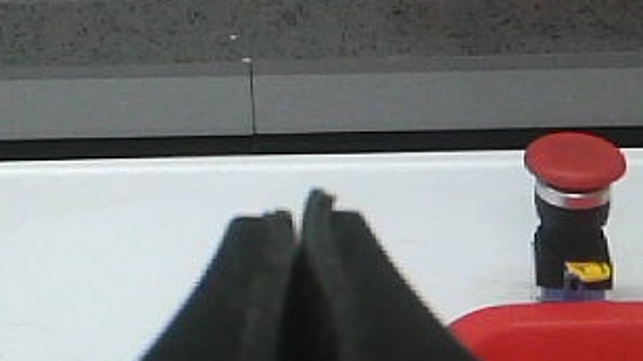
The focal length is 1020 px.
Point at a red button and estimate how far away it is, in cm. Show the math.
Position in the image: (573, 161)
Edge pixels: (525, 162), (625, 162)
Size in pixels = 625 - 525 = 100 px
Actual size ≈ 3.8 cm
Depth = focal length × actual size / size in pixels = 1020 × 3.8 / 100 = 38.8 cm
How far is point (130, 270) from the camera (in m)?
0.476
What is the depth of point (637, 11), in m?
0.535
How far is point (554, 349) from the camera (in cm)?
37.6
